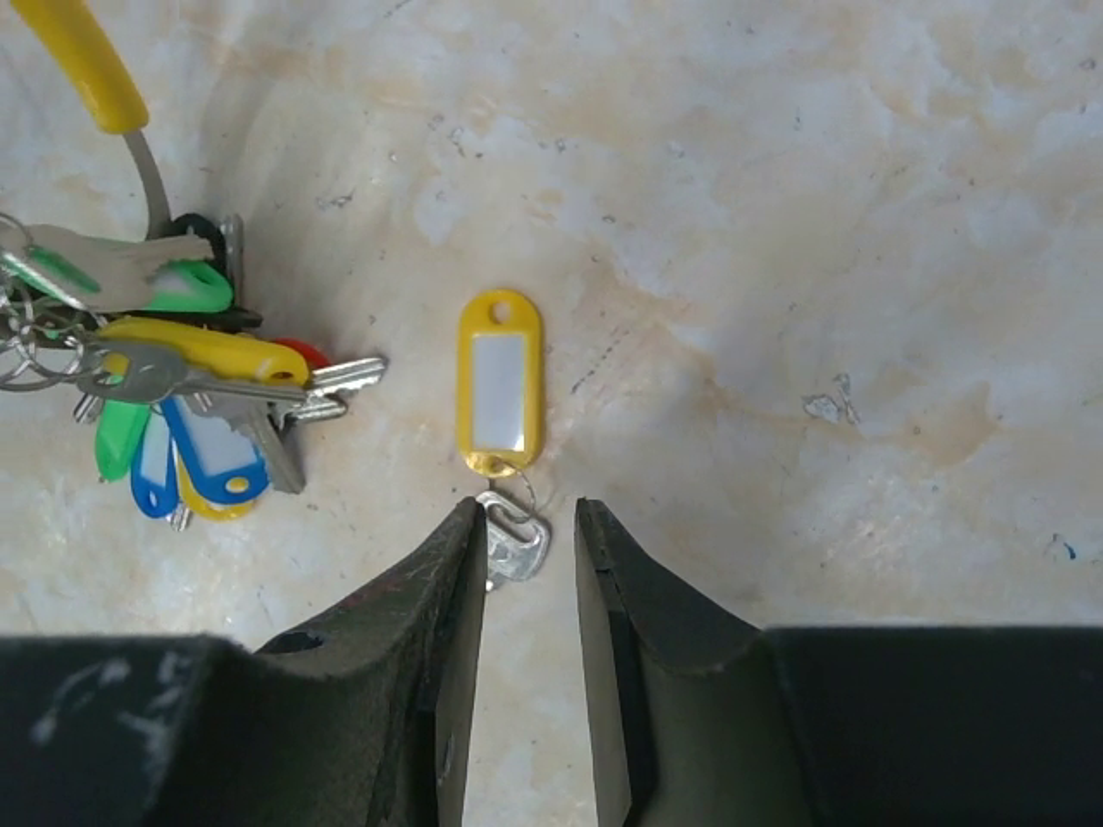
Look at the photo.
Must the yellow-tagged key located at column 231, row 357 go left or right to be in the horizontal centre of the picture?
Right.
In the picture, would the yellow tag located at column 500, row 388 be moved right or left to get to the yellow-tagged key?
Left.
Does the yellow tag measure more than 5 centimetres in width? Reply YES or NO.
NO.
